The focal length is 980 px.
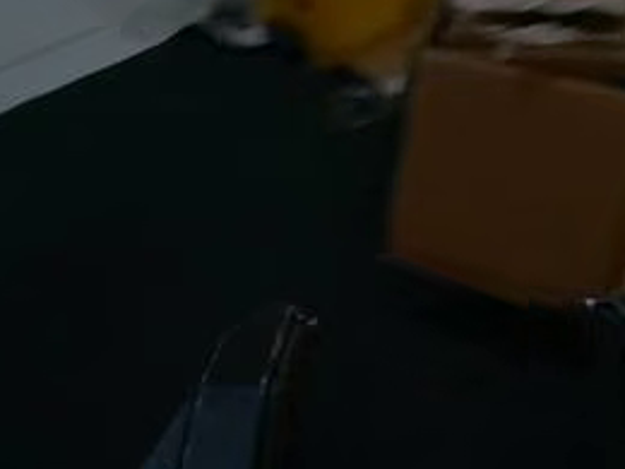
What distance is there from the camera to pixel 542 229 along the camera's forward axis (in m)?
0.991

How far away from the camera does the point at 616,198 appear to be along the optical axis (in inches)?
37.08

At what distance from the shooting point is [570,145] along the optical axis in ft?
3.097

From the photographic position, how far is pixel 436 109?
994 millimetres
